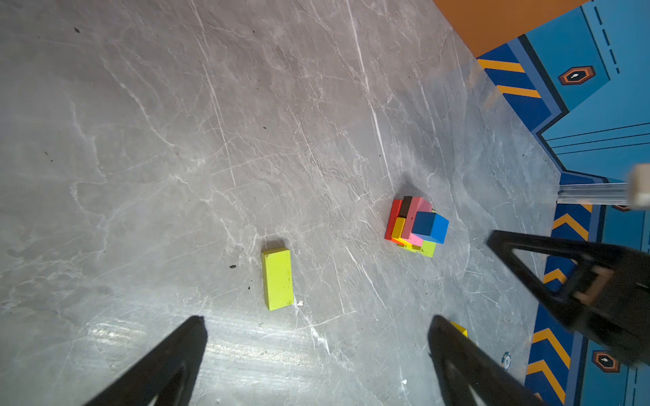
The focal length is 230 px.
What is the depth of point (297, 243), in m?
0.28
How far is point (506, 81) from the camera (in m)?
0.47
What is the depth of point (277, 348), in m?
0.28
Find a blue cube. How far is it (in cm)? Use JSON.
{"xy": [430, 224], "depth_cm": 29.2}
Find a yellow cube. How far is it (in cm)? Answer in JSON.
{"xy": [276, 258], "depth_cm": 25.6}
